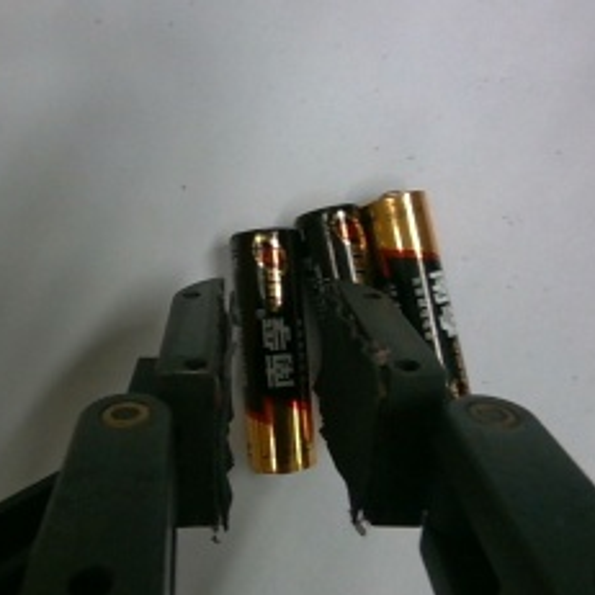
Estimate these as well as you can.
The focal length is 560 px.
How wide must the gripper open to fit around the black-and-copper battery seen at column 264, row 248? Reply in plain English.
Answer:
Close to 12 millimeters.
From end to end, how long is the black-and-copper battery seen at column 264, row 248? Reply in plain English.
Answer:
49 millimeters, roughly.
